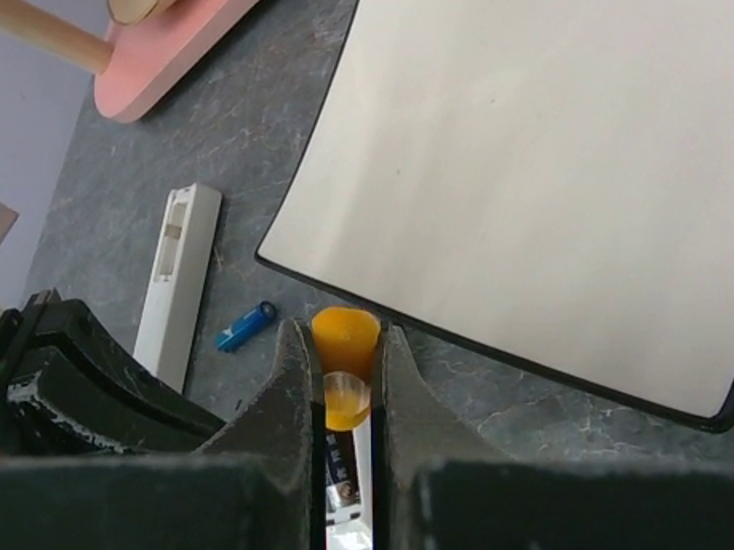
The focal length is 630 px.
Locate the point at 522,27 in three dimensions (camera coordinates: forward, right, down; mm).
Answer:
(233, 58, -93)

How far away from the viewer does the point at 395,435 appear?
0.293ft

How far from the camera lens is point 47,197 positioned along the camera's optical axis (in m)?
0.717

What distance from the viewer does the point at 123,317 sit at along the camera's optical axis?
0.448 metres

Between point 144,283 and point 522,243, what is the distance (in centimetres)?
31.0

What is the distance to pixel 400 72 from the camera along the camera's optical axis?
27.5 cm

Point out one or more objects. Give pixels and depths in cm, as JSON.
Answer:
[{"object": "orange screwdriver", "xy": [344, 339], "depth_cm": 13.5}]

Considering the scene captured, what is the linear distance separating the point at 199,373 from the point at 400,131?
182mm

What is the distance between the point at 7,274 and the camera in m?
0.674

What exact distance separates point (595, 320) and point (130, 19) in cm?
40.4

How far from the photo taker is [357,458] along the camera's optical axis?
9.24 inches

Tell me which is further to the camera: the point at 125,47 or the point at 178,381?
the point at 125,47

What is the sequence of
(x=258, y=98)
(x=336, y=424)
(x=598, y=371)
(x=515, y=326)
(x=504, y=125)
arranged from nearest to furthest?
1. (x=336, y=424)
2. (x=598, y=371)
3. (x=515, y=326)
4. (x=504, y=125)
5. (x=258, y=98)

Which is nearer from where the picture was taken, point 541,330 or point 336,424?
point 336,424

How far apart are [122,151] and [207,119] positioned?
0.489 feet

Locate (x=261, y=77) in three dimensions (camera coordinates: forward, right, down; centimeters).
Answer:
(39.1, -6.7, -12.5)

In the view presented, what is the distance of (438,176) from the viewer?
244 mm

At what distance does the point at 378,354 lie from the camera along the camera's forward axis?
13.4cm
